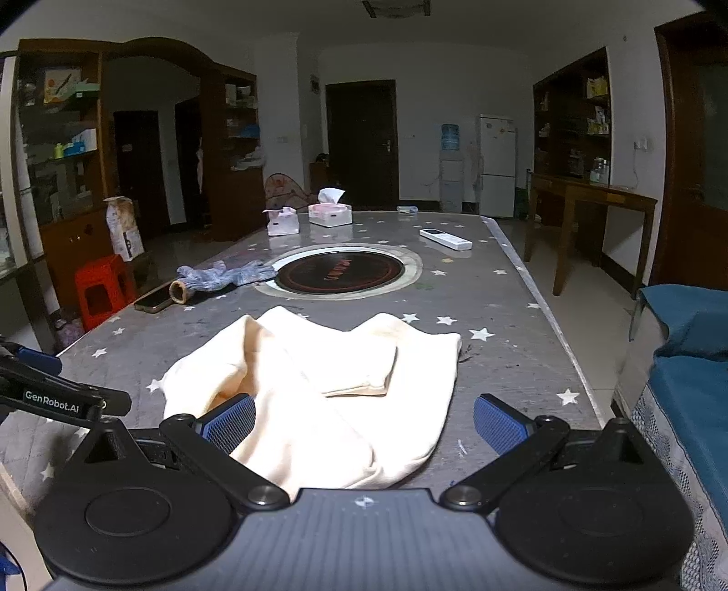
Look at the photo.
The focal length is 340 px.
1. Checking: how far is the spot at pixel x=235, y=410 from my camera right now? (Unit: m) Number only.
0.107
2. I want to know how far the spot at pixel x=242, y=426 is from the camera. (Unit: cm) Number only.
11.1
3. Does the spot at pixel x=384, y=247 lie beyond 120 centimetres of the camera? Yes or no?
No.
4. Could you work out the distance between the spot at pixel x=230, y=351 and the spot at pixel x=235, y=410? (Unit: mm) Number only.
170
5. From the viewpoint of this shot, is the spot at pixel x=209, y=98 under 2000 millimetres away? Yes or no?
No.
